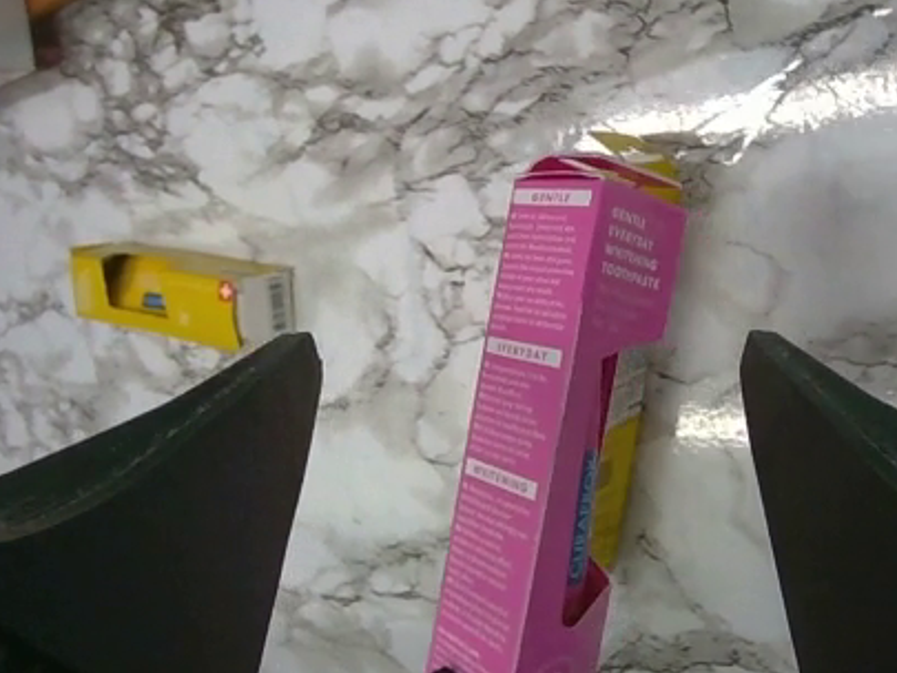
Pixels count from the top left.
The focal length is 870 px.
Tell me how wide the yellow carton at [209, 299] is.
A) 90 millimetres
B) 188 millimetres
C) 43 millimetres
C)
